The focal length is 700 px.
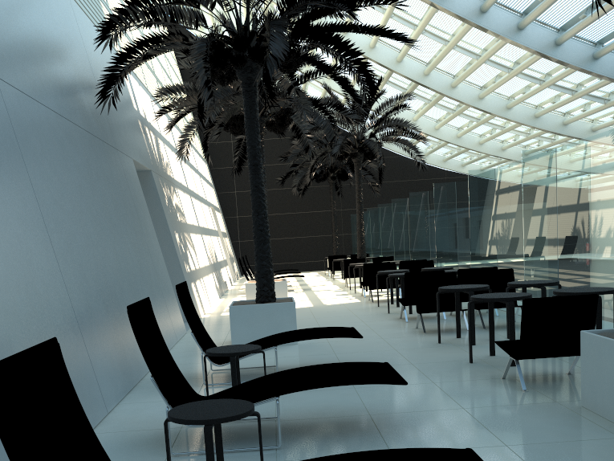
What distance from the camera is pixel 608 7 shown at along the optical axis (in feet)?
48.4

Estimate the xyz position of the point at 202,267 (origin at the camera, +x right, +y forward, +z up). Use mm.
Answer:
(-2809, 18796, -1006)

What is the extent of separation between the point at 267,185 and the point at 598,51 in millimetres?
20629

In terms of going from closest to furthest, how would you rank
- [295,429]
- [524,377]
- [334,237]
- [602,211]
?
[295,429], [524,377], [602,211], [334,237]

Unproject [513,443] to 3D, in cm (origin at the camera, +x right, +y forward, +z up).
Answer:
(148, 490, -152)

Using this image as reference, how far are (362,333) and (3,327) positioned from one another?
713cm

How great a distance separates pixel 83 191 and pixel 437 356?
4771 mm

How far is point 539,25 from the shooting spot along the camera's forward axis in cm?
1739

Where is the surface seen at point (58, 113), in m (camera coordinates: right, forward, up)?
(-2.93, 8.42, 1.36)

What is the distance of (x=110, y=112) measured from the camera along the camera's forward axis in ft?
39.4

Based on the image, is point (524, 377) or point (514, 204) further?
point (514, 204)

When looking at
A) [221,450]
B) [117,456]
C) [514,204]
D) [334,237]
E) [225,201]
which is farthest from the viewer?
[225,201]

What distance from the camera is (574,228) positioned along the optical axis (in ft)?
33.0

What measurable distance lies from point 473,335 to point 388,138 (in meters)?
15.7

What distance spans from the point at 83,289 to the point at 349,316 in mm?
7459

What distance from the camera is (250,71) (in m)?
11.0

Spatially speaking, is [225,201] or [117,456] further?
[225,201]

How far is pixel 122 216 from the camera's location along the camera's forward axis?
33.6ft

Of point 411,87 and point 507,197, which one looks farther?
point 411,87

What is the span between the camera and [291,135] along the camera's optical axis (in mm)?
35786

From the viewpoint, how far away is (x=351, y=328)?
8.49 metres

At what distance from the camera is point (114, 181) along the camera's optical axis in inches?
413

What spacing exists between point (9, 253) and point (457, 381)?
4449mm
